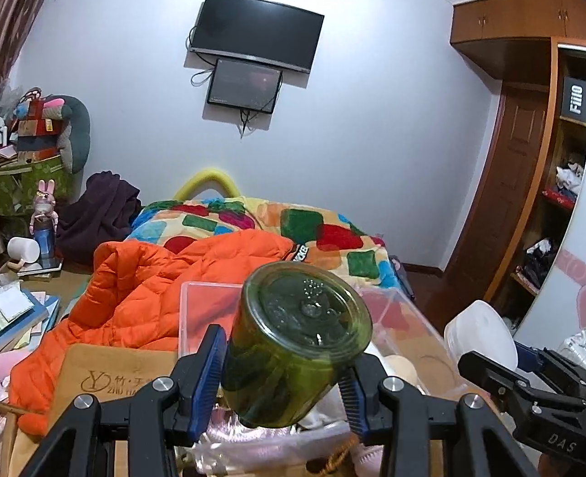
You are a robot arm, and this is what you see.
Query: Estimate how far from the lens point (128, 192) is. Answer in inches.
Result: 36.8in
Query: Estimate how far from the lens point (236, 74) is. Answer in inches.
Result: 54.7in
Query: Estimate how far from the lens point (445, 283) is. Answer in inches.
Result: 91.9in
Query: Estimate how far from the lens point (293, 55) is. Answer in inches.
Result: 55.9in
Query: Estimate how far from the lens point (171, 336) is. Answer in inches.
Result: 11.4in
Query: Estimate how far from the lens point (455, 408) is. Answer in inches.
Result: 2.5in
